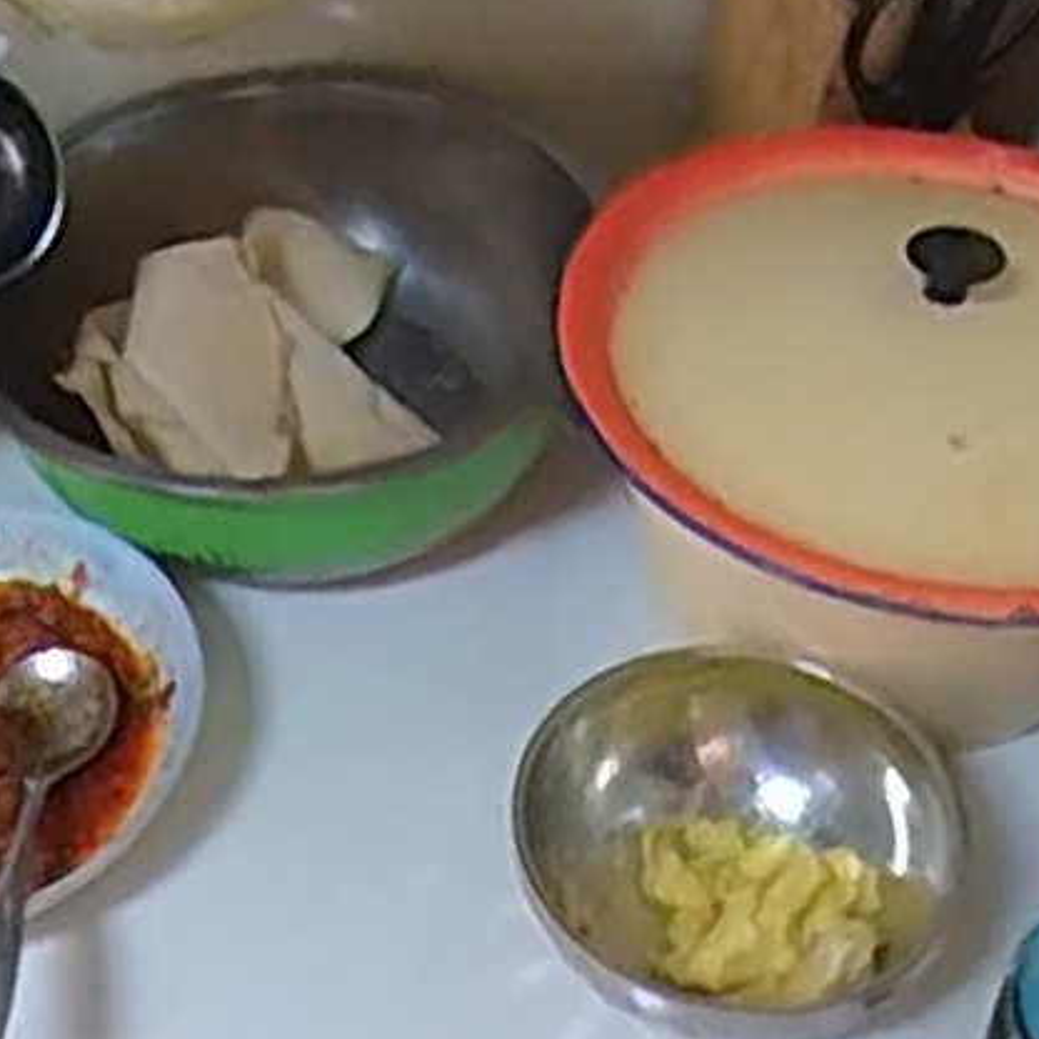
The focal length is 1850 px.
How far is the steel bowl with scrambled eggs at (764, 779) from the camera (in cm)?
58.5
